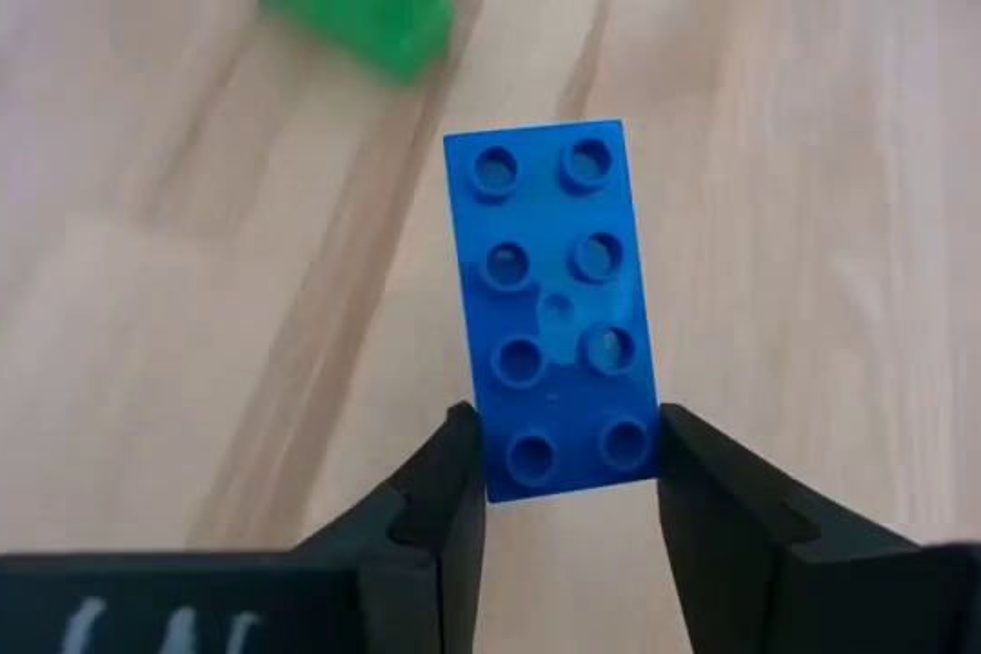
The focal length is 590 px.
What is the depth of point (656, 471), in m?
0.09
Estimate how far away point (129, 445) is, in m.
0.15
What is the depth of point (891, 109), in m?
0.23
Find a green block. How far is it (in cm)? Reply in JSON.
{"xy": [395, 29], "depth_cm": 18.3}
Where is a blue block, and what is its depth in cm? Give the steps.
Pixel: (540, 178)
Edges: (532, 127), (577, 489)
Size in pixels = √((577 - 532)² + (489 - 127)²) = 365 px
True size ≈ 6.1 cm
Distance = focal length × true size / size in pixels = 590 × 6.1 / 365 = 9.9 cm
